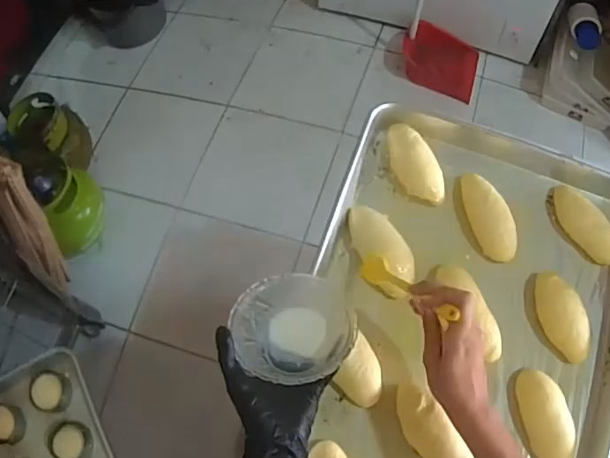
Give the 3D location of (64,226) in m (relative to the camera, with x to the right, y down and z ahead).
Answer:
(-0.652, -0.021, 1.378)

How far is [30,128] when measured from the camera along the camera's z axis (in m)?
1.52

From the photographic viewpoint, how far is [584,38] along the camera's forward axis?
1.52 meters

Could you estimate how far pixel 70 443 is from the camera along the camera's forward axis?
0.66 m

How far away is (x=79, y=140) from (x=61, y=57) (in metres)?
0.50

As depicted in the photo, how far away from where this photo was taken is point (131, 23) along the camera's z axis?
182.2cm

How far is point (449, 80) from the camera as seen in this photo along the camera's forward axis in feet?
5.72

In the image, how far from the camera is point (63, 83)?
1.76 meters

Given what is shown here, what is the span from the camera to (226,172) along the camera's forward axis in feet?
5.44

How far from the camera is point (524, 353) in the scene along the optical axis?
0.62 metres

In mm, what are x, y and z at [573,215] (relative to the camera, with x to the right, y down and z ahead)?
(358, -25, 667)

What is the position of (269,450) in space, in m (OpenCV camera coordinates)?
(-0.033, 0.192, 0.447)

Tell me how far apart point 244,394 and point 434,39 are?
1.58 meters

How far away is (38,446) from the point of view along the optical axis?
2.160 ft

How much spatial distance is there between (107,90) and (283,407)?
1.57 meters
